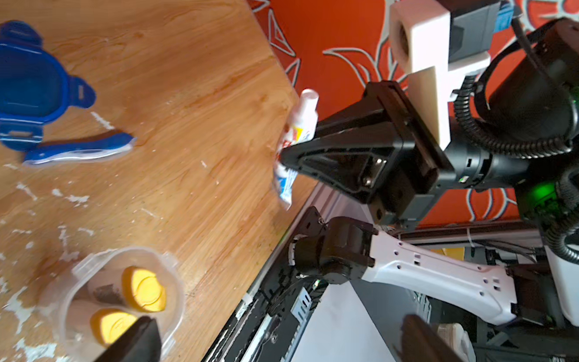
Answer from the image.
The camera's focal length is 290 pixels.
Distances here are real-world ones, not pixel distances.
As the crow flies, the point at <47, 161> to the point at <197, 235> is 189 millimetres.
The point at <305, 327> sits 527 millimetres from the camera.
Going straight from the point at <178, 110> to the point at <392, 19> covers 330 millimetres.
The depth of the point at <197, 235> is 407 millimetres.
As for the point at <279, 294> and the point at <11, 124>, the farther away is the point at <279, 294>.
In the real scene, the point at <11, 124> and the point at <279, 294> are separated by 401 millimetres, point to point.
